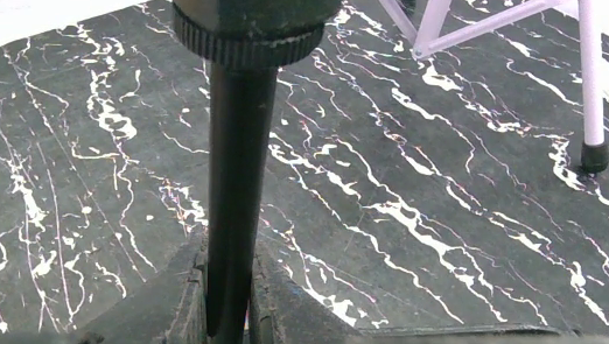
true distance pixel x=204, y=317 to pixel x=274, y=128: 35 cm
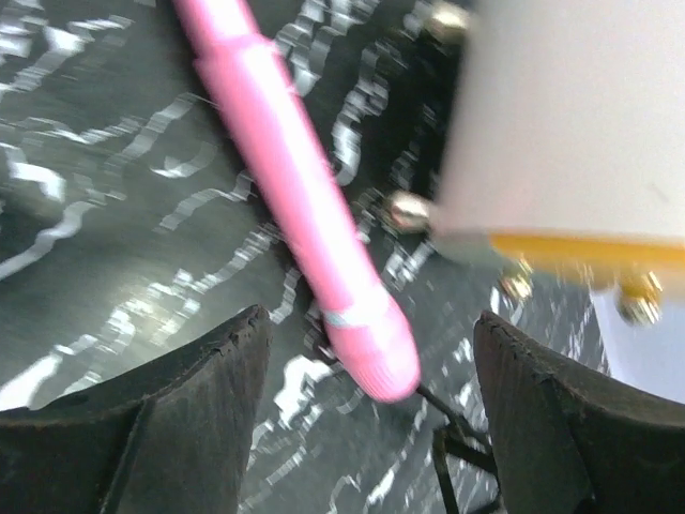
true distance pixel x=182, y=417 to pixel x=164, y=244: 14 cm
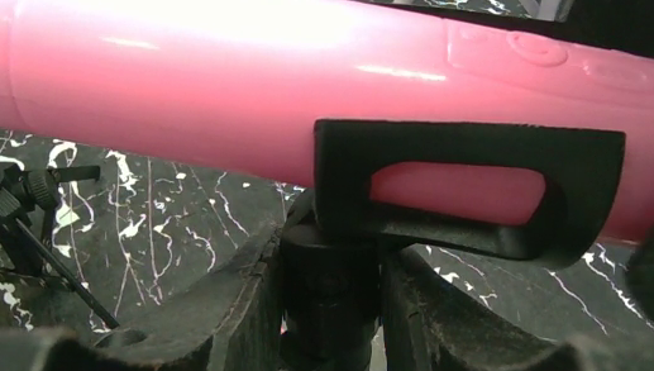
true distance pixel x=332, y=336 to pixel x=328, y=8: 8 cm
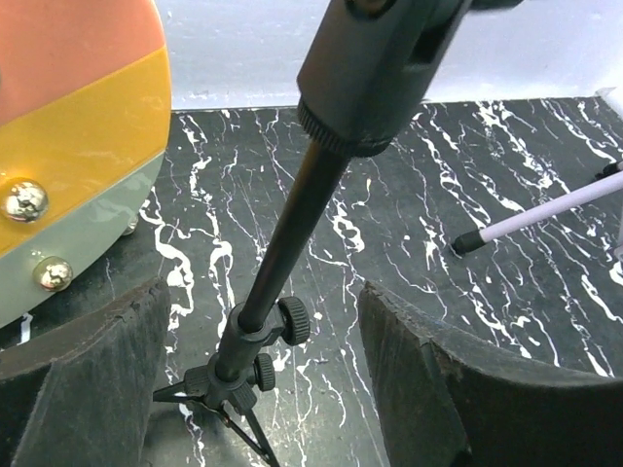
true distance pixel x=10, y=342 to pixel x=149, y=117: 19 cm
